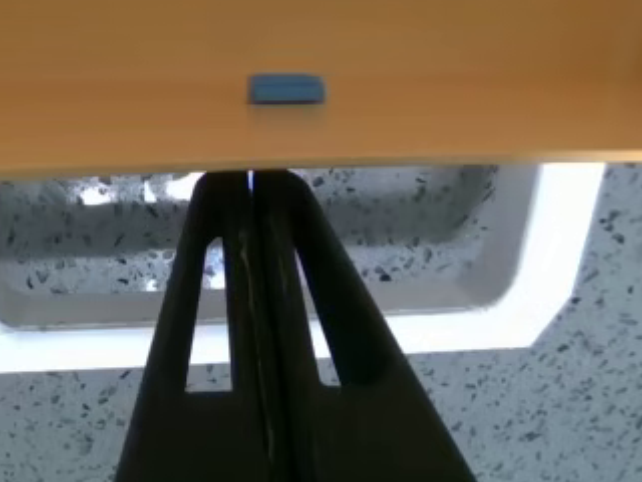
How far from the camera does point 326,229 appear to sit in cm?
10.8

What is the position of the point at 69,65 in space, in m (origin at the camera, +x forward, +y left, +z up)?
(0.138, 0.057, 0.040)

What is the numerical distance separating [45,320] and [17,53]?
0.072m

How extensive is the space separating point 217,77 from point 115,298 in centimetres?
6.9

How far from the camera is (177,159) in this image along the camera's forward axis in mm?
97

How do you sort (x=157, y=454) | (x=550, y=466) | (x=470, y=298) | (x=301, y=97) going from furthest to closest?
(x=550, y=466) > (x=470, y=298) > (x=301, y=97) > (x=157, y=454)

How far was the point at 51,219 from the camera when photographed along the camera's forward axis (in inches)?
6.34

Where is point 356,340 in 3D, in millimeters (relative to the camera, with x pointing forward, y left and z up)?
(91, -4, -13)

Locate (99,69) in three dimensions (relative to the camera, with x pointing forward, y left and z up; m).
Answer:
(0.140, 0.050, 0.039)

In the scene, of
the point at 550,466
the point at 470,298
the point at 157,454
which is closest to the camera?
the point at 157,454

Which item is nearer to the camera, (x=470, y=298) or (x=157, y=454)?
(x=157, y=454)

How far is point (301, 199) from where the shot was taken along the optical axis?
0.112 metres

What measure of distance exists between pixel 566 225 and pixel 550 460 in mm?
108

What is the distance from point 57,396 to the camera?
7.20 inches

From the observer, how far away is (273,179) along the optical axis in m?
0.113

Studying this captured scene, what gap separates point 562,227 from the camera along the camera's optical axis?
16.8cm

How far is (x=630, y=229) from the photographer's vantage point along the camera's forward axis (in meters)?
0.209

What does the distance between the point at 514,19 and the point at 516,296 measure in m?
0.068

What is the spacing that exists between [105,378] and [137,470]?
0.402 feet

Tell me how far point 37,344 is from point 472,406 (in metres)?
0.138

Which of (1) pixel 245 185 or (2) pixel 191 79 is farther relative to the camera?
(2) pixel 191 79

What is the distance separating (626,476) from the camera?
0.253 meters

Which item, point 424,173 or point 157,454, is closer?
point 157,454
